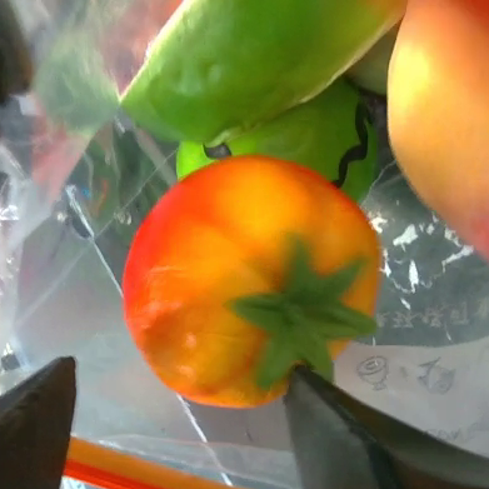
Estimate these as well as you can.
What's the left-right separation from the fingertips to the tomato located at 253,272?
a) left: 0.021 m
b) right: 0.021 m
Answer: b
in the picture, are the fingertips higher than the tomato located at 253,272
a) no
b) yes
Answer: a
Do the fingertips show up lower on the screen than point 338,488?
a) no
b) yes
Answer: a
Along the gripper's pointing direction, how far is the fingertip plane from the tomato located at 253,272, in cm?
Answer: 0.9 cm
